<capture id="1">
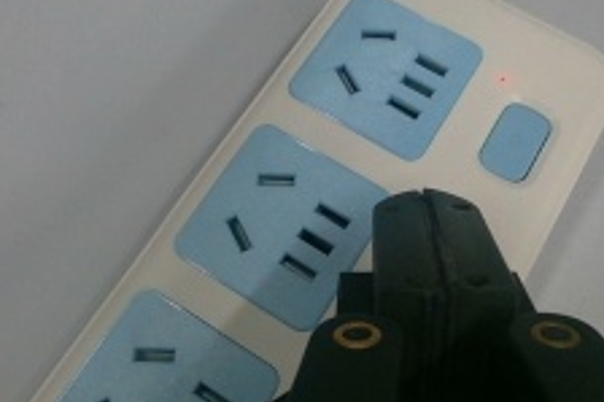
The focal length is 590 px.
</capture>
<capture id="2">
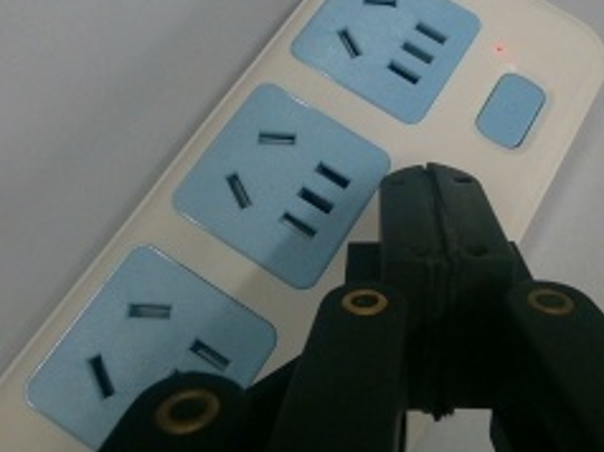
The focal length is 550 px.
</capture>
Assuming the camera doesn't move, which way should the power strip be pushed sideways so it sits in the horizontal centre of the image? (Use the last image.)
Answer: left
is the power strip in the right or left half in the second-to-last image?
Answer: right
